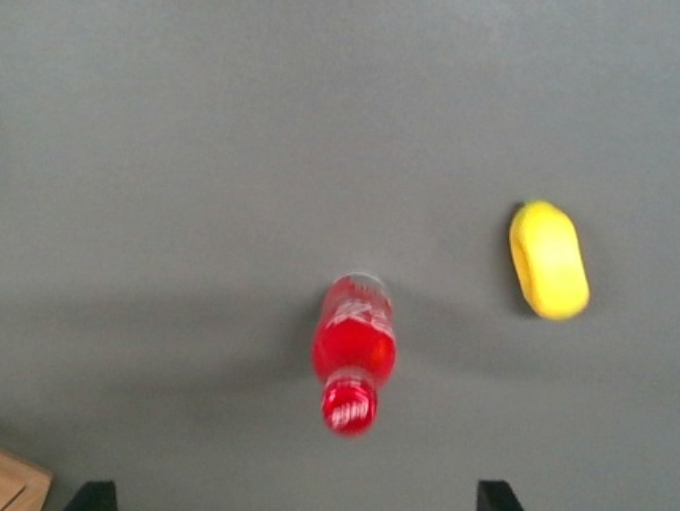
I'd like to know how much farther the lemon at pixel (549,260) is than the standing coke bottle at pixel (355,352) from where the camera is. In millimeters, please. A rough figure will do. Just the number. 74
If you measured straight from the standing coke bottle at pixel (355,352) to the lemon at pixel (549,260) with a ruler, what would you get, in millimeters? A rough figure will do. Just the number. 158
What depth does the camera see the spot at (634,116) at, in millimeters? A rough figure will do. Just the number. 434
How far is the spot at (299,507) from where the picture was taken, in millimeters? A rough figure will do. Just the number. 504
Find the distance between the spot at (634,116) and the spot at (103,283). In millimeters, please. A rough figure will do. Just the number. 411
